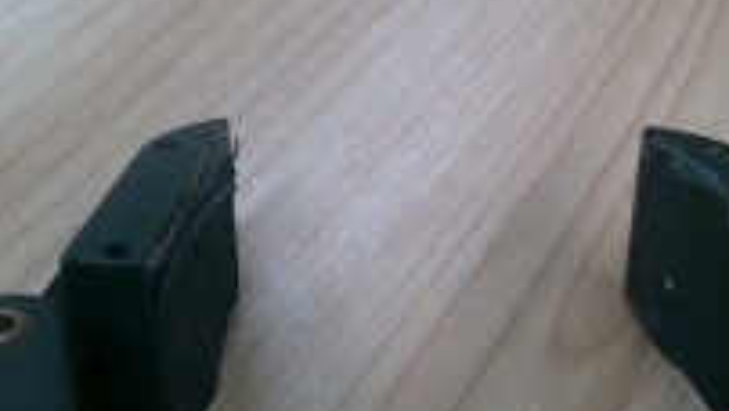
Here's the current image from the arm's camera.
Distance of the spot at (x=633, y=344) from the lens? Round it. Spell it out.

Four inches.

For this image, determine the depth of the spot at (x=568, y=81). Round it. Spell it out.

Five inches.

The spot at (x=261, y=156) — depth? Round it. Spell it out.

Five inches.

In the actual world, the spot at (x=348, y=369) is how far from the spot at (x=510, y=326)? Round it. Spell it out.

One inch.

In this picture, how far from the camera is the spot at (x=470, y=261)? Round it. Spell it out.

Four inches.

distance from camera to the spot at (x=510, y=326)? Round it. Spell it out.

Four inches.

